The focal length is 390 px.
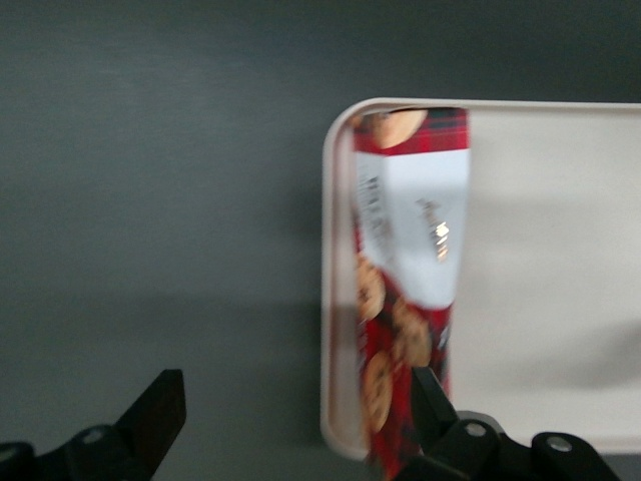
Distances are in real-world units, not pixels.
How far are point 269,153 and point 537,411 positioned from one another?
29.0 centimetres

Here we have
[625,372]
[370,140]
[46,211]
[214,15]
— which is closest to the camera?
[370,140]

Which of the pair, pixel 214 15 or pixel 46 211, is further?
pixel 46 211

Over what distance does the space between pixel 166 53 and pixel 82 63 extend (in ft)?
0.174

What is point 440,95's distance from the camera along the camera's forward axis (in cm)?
25.4

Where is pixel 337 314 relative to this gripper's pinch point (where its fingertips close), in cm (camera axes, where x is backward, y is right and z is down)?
(-12.2, 2.2, -0.2)

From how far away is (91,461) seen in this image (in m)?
0.092

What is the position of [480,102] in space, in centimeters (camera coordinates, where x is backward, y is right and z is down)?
(-25.5, 10.3, -9.4)

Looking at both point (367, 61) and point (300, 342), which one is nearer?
point (367, 61)

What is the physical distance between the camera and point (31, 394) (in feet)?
0.953

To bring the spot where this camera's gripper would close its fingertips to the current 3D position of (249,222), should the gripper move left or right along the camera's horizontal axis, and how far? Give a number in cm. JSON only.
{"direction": "left", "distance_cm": 3.9}

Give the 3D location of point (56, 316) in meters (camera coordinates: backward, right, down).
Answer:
(-0.278, -0.192, 0.051)

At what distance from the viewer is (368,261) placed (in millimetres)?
216

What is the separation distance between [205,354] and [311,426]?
10.2 cm

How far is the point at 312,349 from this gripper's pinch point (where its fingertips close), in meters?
0.132

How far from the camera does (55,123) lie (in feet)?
0.819

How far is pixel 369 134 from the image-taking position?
0.656 feet

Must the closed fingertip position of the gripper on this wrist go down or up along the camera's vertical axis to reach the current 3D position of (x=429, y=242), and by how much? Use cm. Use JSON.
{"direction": "up", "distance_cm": 5.4}

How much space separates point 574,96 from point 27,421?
459 millimetres

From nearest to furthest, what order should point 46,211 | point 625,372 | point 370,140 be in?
point 370,140
point 46,211
point 625,372

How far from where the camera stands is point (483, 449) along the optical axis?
0.095 metres

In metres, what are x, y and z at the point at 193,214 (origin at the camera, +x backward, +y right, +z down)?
(-0.266, -0.089, -0.021)

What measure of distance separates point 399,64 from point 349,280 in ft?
0.485

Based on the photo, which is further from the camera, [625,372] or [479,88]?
[625,372]

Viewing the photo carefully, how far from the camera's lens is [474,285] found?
285 millimetres

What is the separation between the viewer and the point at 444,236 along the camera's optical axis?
0.617 ft

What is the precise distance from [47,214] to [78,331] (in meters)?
0.086
